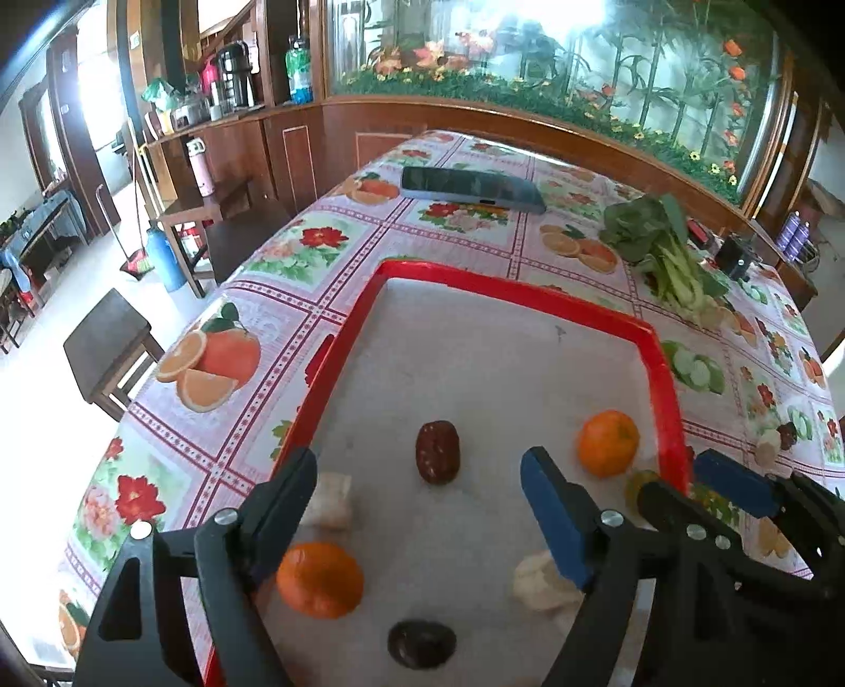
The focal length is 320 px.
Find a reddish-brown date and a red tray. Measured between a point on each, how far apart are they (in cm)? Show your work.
Reddish-brown date: at (437, 452), depth ≈ 14.5 cm
Red tray: at (507, 287), depth ≈ 20.0 cm
Gap in the image plane ≈ 10.2 cm
Depth gap = 20.0 - 14.5 = 5.5 cm
Total distance = √(gap in the image plane² + depth gap²) = √(10.2² + 5.5²) = 11.6 cm
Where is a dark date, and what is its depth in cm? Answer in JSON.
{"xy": [421, 642], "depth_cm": 9.1}
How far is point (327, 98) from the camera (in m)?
0.91
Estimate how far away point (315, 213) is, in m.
0.28
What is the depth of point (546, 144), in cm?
86.7
